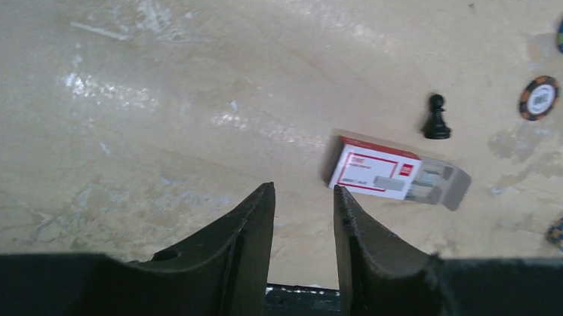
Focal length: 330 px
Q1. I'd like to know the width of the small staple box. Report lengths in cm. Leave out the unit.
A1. 3.8

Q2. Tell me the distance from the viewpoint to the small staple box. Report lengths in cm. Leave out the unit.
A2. 24.2

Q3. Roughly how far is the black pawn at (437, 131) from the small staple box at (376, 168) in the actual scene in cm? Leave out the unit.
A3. 5.3

